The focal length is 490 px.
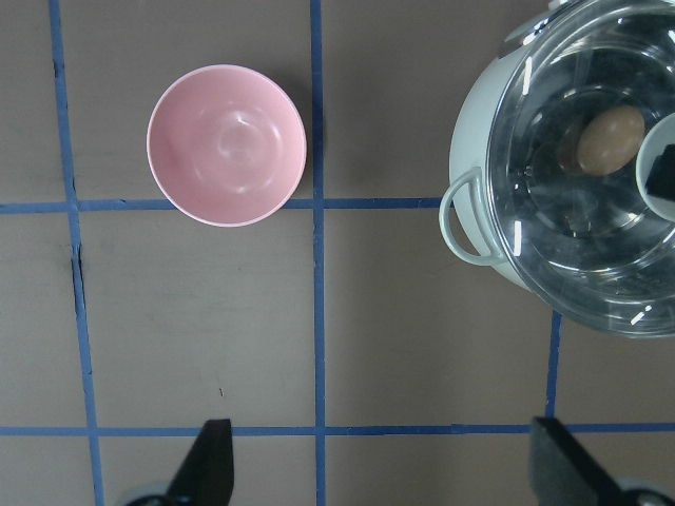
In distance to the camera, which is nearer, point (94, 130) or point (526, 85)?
point (526, 85)

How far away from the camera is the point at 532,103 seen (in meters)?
0.395

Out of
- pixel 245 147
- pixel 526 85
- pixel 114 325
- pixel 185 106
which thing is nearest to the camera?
pixel 526 85

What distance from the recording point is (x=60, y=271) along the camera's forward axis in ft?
1.598

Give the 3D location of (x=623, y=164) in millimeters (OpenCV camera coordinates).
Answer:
(229, -71, 396)

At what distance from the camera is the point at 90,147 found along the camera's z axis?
0.467 metres

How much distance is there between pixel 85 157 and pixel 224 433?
419 mm

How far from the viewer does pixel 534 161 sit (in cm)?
42.5

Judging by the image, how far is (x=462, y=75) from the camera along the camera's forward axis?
0.455m

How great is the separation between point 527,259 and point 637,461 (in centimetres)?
32.9

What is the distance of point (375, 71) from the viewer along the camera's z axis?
455mm

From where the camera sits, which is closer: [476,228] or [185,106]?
[476,228]

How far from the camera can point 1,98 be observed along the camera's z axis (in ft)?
1.509

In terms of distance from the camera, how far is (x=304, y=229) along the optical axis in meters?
0.479

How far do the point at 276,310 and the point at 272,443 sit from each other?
0.146 meters

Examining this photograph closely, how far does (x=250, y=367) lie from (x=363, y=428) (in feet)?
0.443

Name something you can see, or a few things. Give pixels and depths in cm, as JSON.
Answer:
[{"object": "pink bowl", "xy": [226, 146], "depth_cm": 45.7}]

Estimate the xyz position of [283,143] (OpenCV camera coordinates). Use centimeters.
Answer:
(-5.4, -10.0, 44.9)
